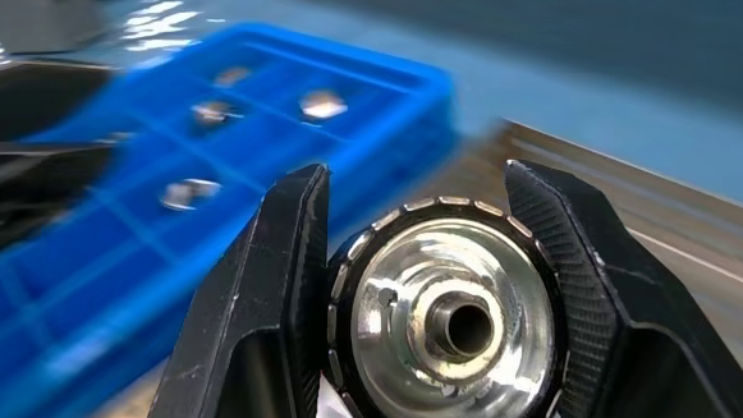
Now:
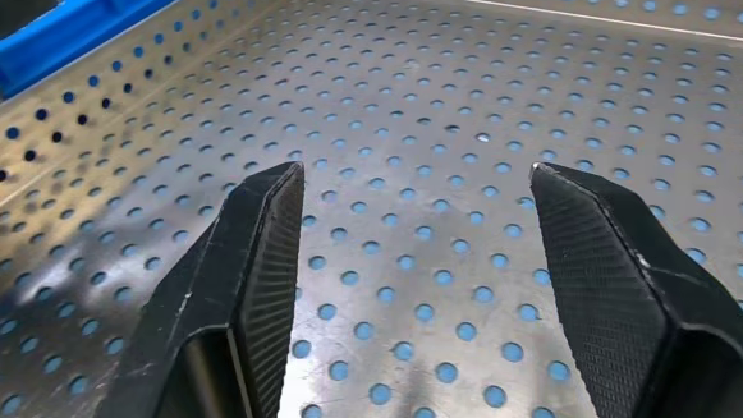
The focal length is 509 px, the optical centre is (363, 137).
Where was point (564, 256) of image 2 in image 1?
on the gripper
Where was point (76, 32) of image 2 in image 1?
hidden
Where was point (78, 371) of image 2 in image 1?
out of view
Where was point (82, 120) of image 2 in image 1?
hidden
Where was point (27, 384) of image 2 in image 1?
out of view
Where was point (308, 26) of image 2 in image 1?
hidden
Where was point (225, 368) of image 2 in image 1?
on the gripper
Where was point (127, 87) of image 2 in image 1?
hidden
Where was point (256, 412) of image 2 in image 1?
on the gripper
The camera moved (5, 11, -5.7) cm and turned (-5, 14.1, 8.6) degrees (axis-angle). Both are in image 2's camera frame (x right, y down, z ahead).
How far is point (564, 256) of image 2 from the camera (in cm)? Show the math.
In image 1: it moves with the camera, so can't triangulate
Depth ≈ 8.9 cm
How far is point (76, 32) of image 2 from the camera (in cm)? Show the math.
In image 1: hidden, so can't triangulate
Depth ≈ 26.2 cm
